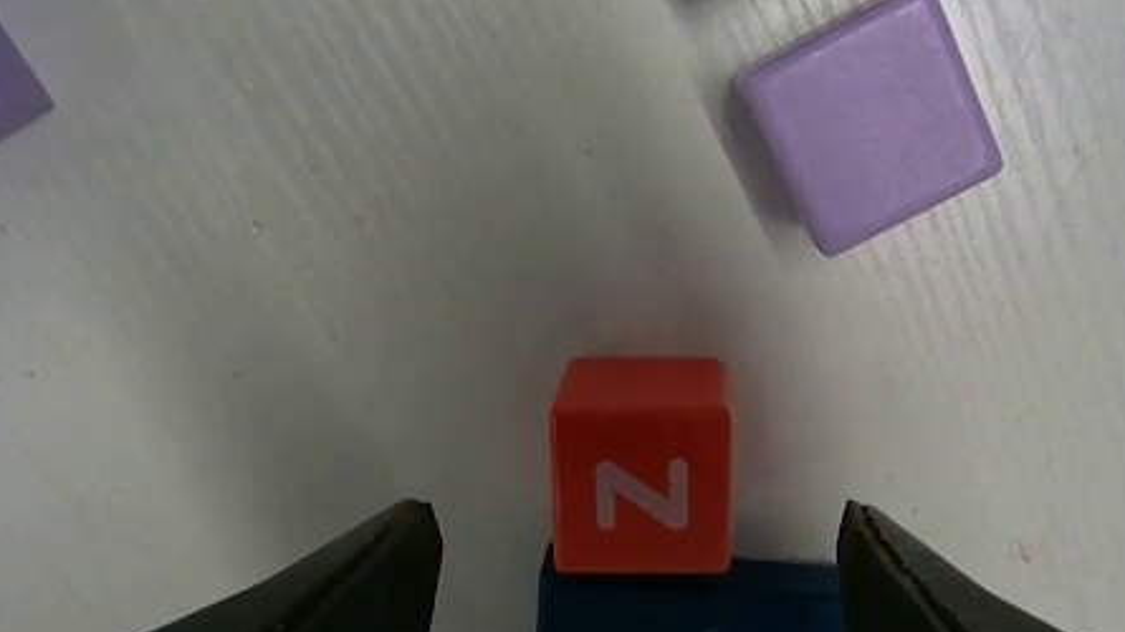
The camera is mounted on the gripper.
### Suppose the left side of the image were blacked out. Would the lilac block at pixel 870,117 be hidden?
No

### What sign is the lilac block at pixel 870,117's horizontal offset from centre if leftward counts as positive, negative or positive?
Negative

